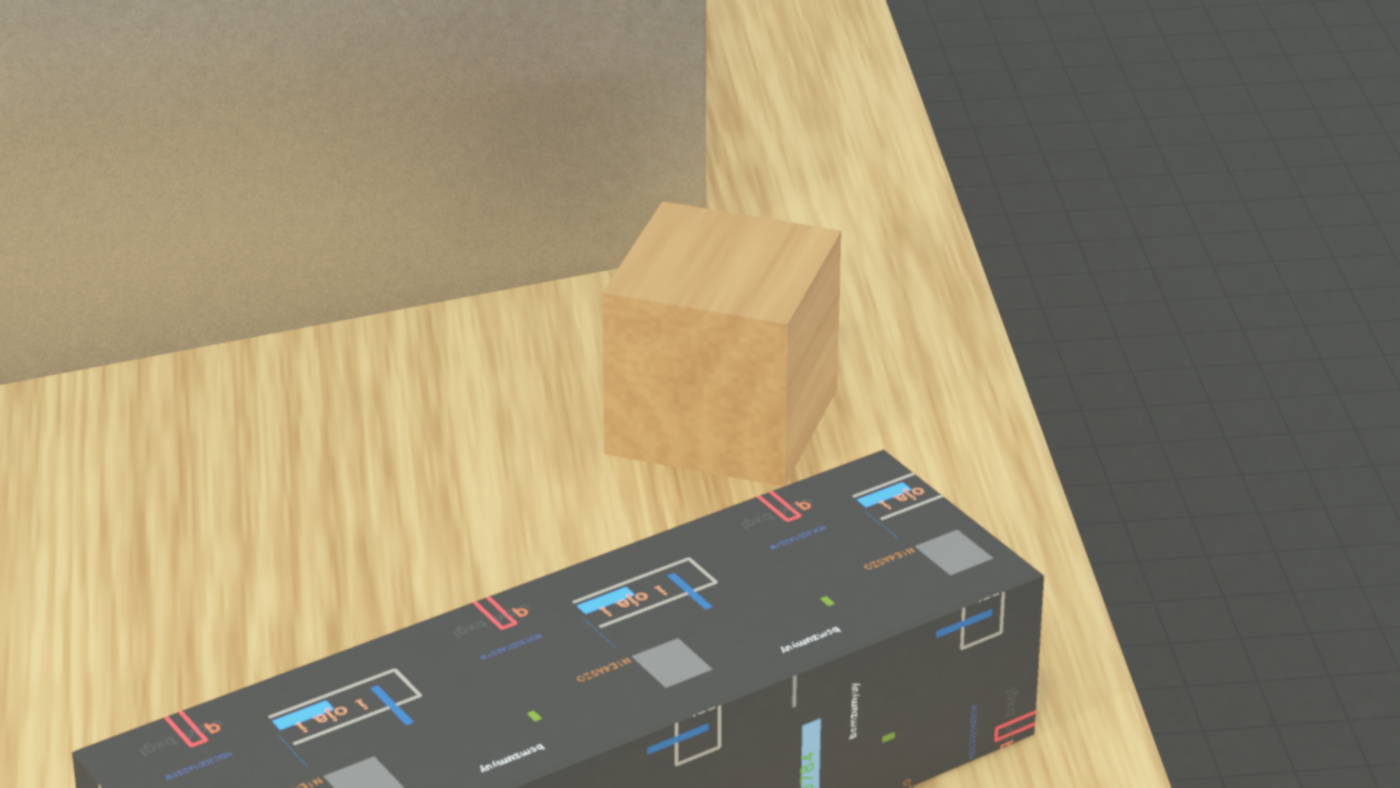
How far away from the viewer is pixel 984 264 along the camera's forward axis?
8.190 ft

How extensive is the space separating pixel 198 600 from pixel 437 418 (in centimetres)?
8.2

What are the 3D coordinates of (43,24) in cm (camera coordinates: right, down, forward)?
(-13.9, -7.8, 81.0)

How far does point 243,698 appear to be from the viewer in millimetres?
690

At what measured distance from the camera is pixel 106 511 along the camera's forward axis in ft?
2.656

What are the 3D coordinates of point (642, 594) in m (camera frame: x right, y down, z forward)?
(-0.011, 0.037, 0.717)

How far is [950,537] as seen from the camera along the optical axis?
2.405 ft

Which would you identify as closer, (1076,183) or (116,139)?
(116,139)

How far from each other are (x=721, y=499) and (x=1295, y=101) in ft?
6.334

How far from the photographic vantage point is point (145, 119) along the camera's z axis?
32.68 inches

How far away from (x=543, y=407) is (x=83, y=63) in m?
0.124

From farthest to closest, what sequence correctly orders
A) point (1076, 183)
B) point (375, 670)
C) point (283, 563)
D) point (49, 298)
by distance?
point (1076, 183), point (49, 298), point (283, 563), point (375, 670)

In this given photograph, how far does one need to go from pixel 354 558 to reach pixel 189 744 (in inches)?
4.79

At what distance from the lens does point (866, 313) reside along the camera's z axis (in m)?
0.878

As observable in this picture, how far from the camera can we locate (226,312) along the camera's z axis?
863 mm

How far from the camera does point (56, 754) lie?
0.740 m

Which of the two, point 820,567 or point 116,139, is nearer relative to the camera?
point 820,567

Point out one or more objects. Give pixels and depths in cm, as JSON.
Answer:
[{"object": "block", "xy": [721, 342], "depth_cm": 80.4}]
